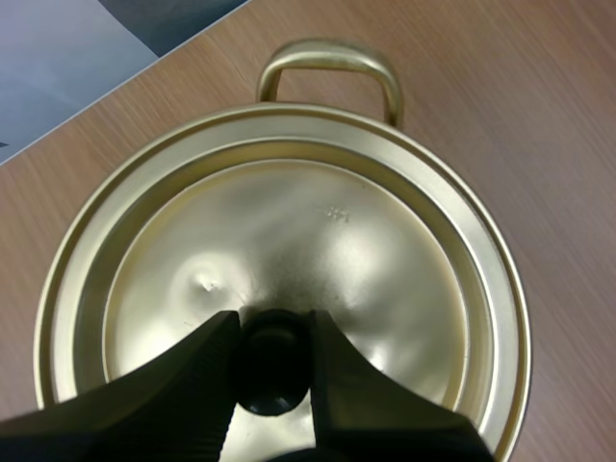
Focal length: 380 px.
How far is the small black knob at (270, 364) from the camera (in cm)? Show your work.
Actual size ≈ 3.3 cm
Opposite edges: (270, 311), (270, 416)
Size in the image = 416 - 311 = 105 px
Depth = focal length × actual size / size in the image = 380 × 3.3 / 105 = 11.9 cm
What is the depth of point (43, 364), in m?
0.13
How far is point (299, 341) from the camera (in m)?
0.12
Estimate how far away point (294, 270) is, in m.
0.14
